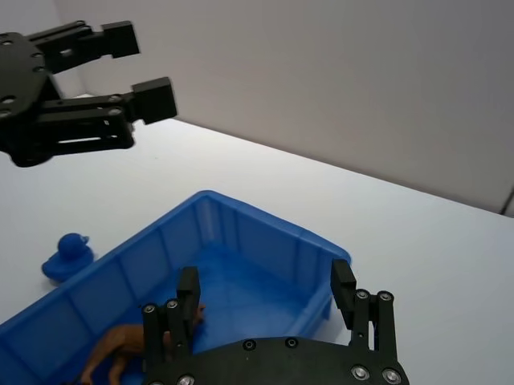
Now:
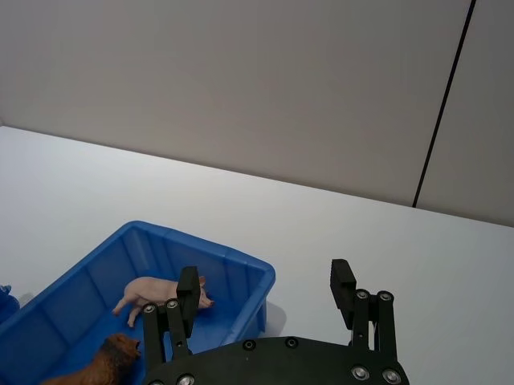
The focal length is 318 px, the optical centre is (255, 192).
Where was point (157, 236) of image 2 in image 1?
[228, 208]
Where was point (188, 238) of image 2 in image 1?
[260, 214]
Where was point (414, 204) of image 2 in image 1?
[502, 211]
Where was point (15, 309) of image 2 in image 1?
[90, 260]
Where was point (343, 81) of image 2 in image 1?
[441, 66]
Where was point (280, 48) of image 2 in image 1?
[374, 27]
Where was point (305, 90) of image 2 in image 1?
[395, 74]
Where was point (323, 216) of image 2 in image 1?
[396, 211]
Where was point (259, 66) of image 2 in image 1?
[346, 46]
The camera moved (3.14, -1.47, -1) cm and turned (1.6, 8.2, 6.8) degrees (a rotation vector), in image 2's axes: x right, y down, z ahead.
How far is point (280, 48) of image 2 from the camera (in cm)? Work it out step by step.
Same point in image 1: (374, 27)
Lens distortion: small
Without the rotation = (374, 27) rotated by (-1.6, -8.2, -6.8) degrees = (305, 34)
Disparity in x = 305 − 280 = 25 px
Pixels from centre = 305 − 255 = 50 px
Depth = (focal length × move right − pixels from centre × move ahead) / disparity = (318 × 3.14 − 50 × (-1)) / 25 = (998.52 − (-50)) / 25 = 1048.52 / 25 = 41.9 cm
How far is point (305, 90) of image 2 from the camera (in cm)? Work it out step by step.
Same point in image 1: (395, 74)
Lens distortion: small
Without the rotation = (395, 74) rotated by (-1.6, -8.2, -6.8) degrees = (329, 77)
Disparity in x = 329 − 305 = 24 px
Pixels from centre = 329 − 255 = 74 px
Depth = (focal length × move right − pixels from centre × move ahead) / disparity = (318 × 3.14 − 74 × (-1)) / 24 = (998.52 − (-74)) / 24 = 1072.52 / 24 = 44.7 cm
